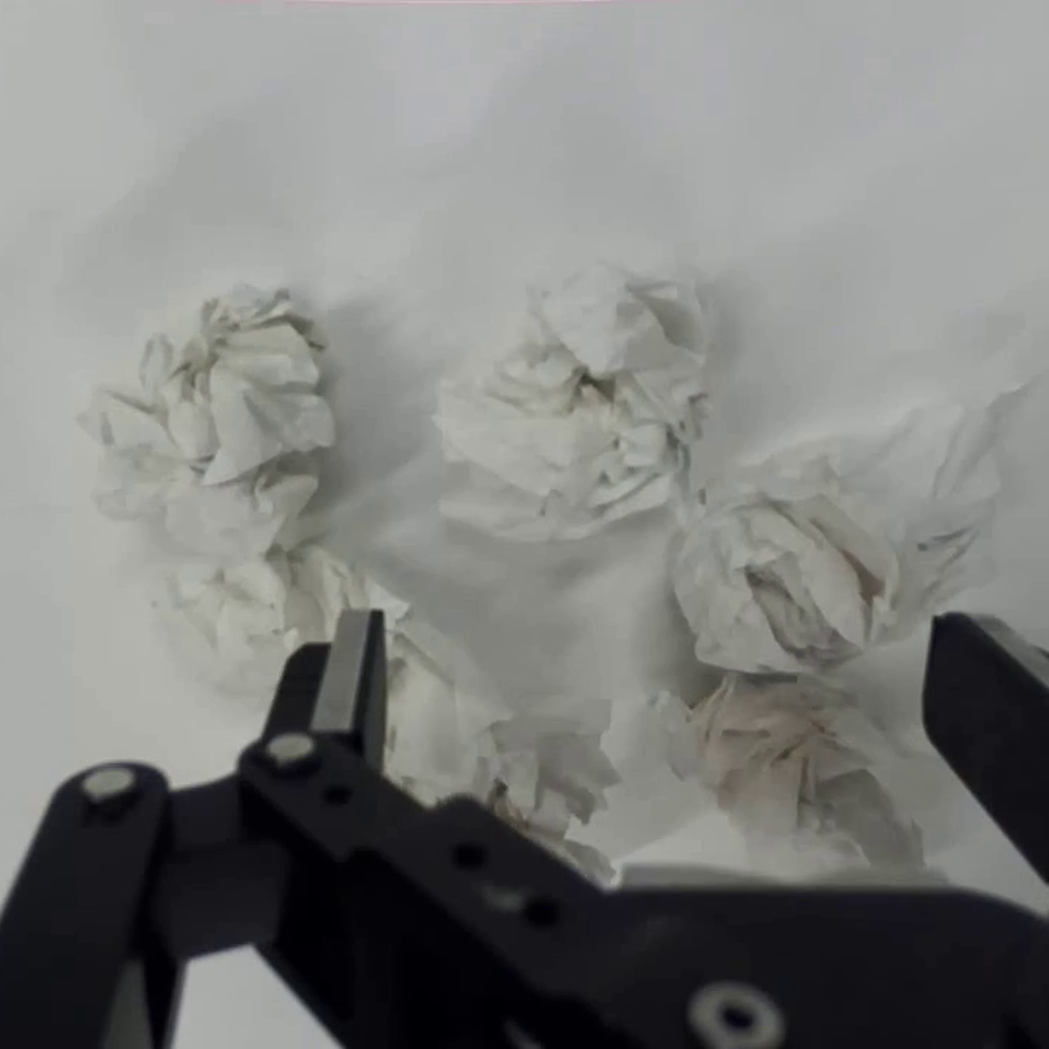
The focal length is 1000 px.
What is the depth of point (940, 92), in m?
0.179
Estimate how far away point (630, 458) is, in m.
0.168
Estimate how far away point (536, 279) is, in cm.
19.0
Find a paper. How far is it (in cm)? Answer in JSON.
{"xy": [570, 420], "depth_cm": 16.7}
